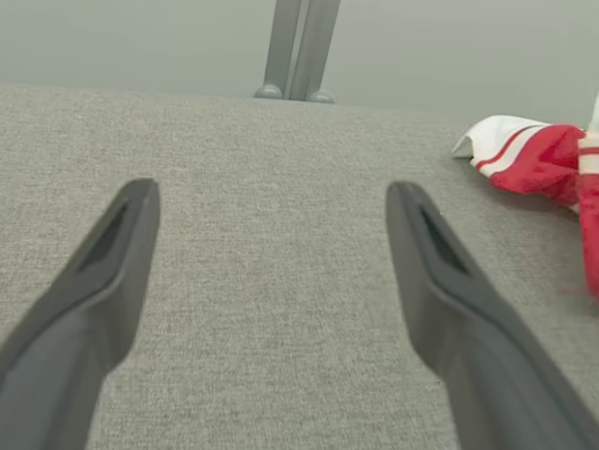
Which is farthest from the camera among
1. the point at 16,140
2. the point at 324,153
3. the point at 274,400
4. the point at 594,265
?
the point at 324,153

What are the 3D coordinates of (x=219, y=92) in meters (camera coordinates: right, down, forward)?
(-0.108, -0.181, 0.749)

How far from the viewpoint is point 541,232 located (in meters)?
0.335

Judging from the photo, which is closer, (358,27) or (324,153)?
(324,153)

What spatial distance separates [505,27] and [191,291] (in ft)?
2.229

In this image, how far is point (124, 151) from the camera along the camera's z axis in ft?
1.076

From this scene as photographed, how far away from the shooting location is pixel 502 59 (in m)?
0.796

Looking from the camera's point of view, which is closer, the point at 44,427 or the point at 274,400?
the point at 44,427

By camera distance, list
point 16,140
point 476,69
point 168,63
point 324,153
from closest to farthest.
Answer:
point 16,140
point 324,153
point 168,63
point 476,69

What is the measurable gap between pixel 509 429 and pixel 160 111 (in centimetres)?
35.7

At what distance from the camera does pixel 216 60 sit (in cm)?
72.1

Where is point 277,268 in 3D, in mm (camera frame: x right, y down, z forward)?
(-11, 20, 269)

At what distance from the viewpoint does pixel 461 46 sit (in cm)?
77.1

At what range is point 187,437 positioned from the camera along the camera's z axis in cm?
19.9

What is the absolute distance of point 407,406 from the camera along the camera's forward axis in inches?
8.90

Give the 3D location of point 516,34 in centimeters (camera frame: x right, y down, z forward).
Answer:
(29.7, -26.2, 77.4)

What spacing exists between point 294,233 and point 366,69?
0.529 m

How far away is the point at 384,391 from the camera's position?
0.229 meters

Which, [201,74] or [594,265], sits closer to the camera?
[594,265]

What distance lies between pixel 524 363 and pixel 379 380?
0.166 m

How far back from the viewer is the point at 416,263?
89 mm

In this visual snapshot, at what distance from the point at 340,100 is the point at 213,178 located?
0.502m

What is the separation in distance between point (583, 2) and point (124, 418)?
2.659ft
